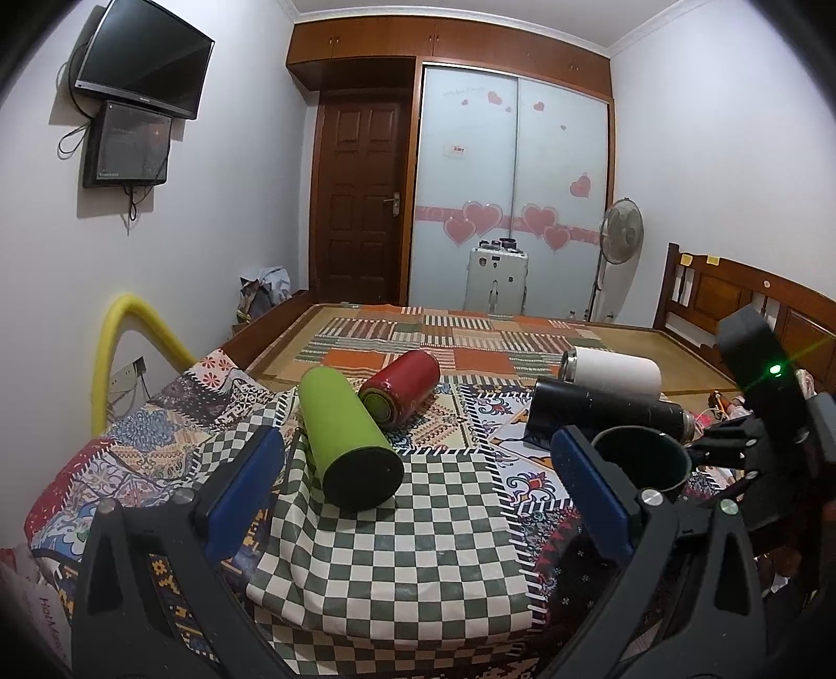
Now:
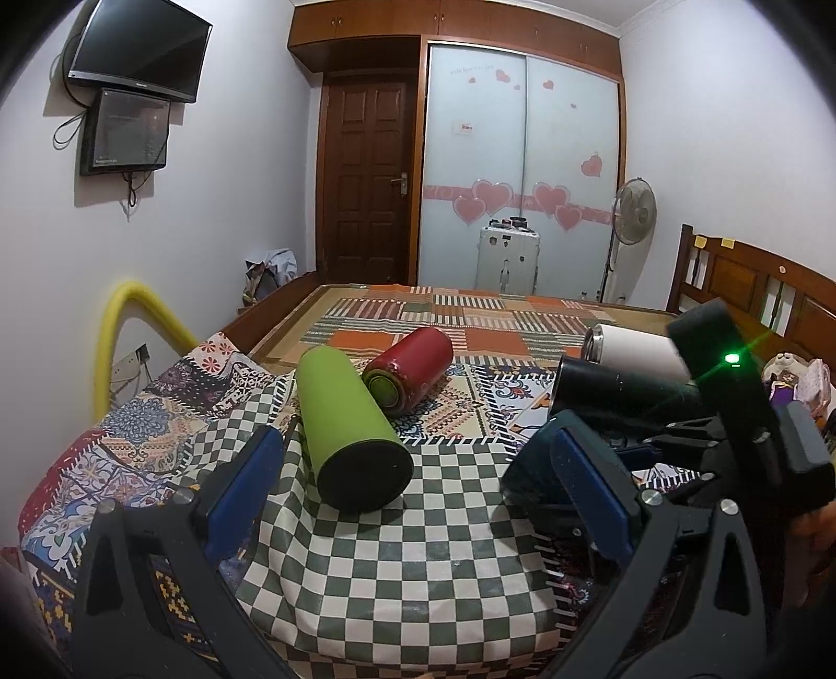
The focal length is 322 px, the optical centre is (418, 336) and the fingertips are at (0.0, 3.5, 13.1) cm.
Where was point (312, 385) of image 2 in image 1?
[313, 401]
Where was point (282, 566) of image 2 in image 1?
[292, 554]
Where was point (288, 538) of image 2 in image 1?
[297, 530]
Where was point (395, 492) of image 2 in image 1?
[388, 494]
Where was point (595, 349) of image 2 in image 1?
[569, 369]
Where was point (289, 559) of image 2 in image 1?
[298, 548]
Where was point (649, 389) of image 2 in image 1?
[617, 406]
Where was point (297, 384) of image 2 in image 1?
[299, 400]
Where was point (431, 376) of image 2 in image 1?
[420, 395]
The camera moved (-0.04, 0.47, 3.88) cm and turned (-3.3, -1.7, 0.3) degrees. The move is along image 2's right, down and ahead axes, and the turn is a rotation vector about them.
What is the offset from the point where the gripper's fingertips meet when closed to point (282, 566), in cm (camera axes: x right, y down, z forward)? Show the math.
In image 1: (292, 554)
Lens distortion: too large to triangulate
Depth by eye ≈ 13.3 cm
Right of the camera ≈ -7.6 cm
Down from the camera ≈ 12.8 cm
From the fingertips = (right, down, depth) − fingertips = (-7.6, 12.8, 13.3) − (0.0, 3.5, 13.1) = (-7.6, 9.3, 0.2) cm
Between the fingers? no
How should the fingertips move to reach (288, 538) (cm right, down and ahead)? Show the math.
In image 1: (297, 530)
Lens distortion: noticeable, but triangulation still works here
Corrected for the turn = (297, 530) rotated by (3.3, 1.7, -0.3) degrees = (312, 504)
Shift in y = 504 − 538 = -34 px
Pixels from centre = 504 − 336 = 168 px
Depth = (focal length × move down − pixels from centre × move ahead) ÷ shift = (322 × 0.47 − 168 × 3.88) ÷ (-34) = (151.34 − 651.84) ÷ (-34) = -500.5 ÷ (-34) = 14.7 cm
Right of the camera ≈ -7.5 cm
Down from the camera ≈ 11.6 cm
From the fingertips = (right, down, depth) − fingertips = (-7.5, 11.6, 14.7) − (0.0, 3.5, 13.1) = (-7.5, 8.1, 1.6) cm
Between the fingers? no
